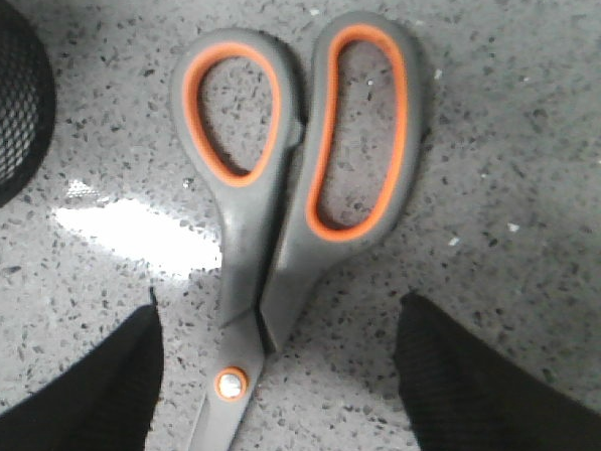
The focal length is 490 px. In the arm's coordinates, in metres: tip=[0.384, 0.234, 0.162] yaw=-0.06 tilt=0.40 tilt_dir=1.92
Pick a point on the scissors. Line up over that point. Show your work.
Scissors: at (271, 271)
Where the gripper would land: (302, 307)
Gap right in the picture ≈ -0.009 m
Gap up in the picture ≈ 0.011 m
Picture right, in the arm's axes = (cos(yaw), sin(yaw)) = (cos(-0.06), sin(-0.06)) = (0.998, -0.060)
Picture up, in the arm's axes = (-sin(yaw), cos(yaw)) = (0.060, 0.998)
Move = gap right × picture right + gap up × picture up = -0.009 × (0.998, -0.060) + 0.011 × (0.060, 0.998) = (-0.008, 0.012) m
Goal = tip + move = (0.384, 0.234) + (-0.008, 0.012) = (0.376, 0.246) m
Length of the move = √((-0.008)² + 0.012²) = 0.014 m
Lined up before the move (within 0.02 m)? 0.014 < 0.02, so yes
